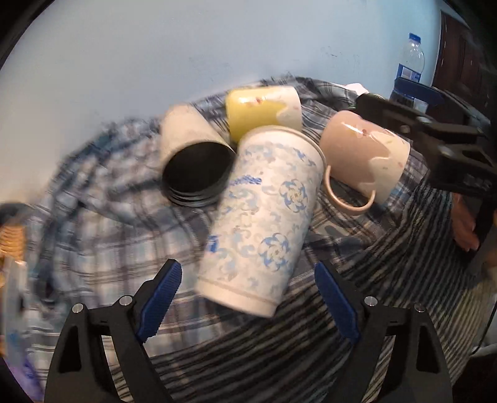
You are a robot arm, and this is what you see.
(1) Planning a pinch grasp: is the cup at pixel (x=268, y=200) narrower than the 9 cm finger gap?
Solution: yep
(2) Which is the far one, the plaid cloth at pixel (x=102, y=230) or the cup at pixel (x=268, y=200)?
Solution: I'd go with the plaid cloth.
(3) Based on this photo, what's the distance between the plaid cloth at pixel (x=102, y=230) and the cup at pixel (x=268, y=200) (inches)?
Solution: Around 9.3 in.
